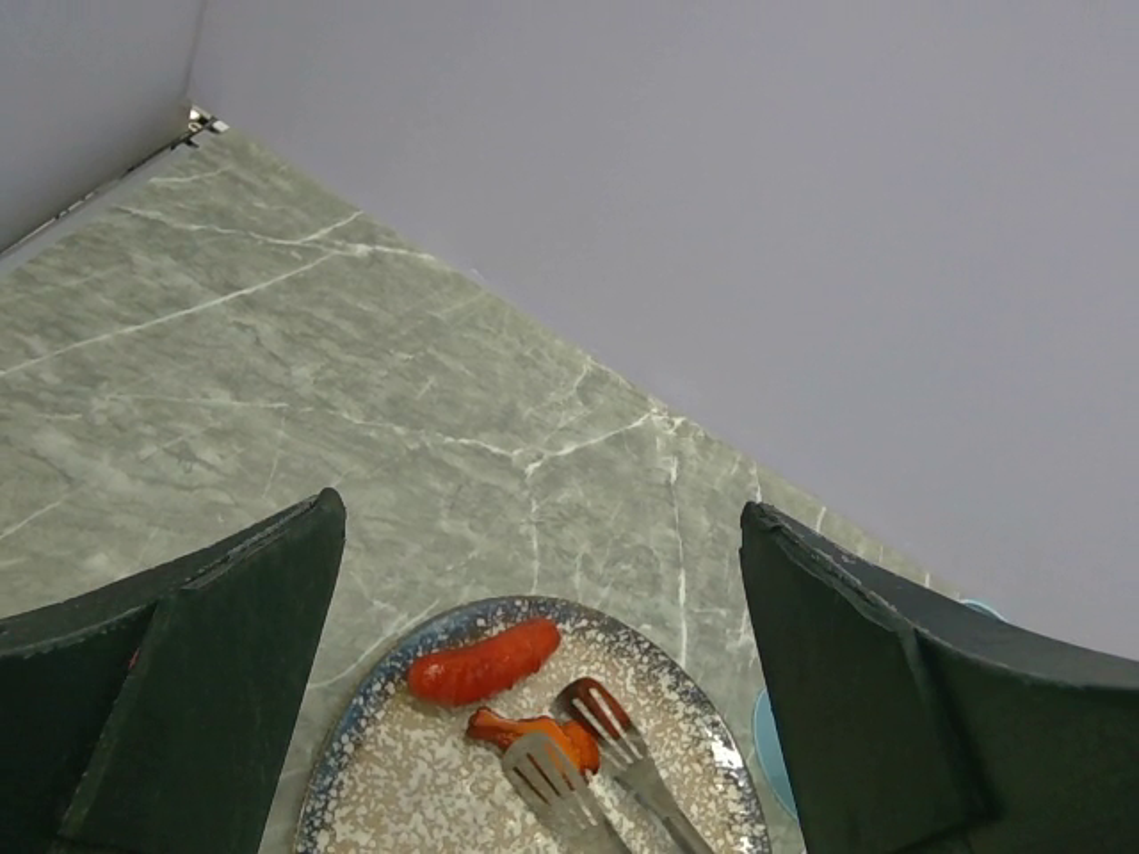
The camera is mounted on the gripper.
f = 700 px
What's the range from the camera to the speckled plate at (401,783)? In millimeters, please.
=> ~330 millimeters.
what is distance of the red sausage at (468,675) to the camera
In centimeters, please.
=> ~35.2 centimeters.
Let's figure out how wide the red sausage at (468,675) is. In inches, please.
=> ~1.1 inches.
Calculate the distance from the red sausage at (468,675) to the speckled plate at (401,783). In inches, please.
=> ~2.3 inches.
